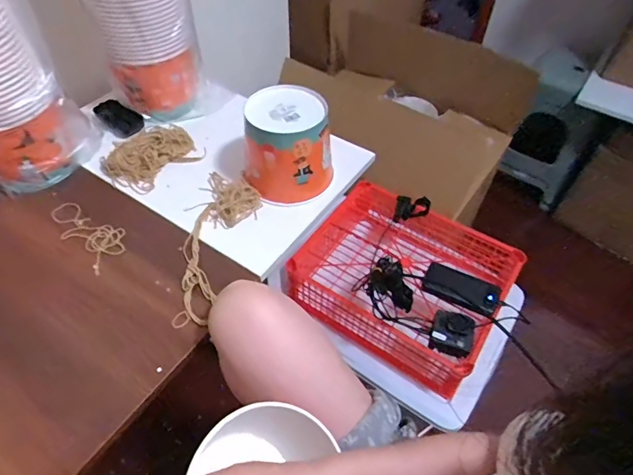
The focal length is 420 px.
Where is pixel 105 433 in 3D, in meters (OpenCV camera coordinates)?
(-0.246, 0.228, 0.484)

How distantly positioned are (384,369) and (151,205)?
0.638m

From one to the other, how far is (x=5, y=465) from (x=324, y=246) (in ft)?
2.406

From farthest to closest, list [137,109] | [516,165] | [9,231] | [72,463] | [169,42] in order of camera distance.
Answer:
[516,165] → [137,109] → [169,42] → [9,231] → [72,463]

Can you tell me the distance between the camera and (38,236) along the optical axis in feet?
2.158

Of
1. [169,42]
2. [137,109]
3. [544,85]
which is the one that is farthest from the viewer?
[544,85]

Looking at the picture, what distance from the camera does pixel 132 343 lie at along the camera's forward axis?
551 millimetres

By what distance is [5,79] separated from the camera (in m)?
0.595

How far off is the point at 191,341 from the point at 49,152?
16.42 inches

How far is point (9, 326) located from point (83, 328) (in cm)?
9.9

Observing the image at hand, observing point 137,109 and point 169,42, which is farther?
point 137,109

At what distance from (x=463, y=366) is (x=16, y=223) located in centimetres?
86.2

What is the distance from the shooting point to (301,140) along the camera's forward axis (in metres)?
0.629

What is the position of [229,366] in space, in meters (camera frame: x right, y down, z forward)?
(-0.104, 0.154, 0.495)

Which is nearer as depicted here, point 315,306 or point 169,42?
point 169,42

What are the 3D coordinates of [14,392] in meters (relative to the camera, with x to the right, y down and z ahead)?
(-0.370, 0.190, 0.510)

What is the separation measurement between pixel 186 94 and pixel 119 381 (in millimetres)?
568

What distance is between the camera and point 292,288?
103.5 cm

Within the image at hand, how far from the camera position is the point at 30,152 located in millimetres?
664

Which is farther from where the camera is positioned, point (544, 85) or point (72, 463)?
point (544, 85)

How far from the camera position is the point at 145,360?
0.536 meters

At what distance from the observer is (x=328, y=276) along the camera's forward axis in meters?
0.983

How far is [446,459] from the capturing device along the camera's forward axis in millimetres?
413
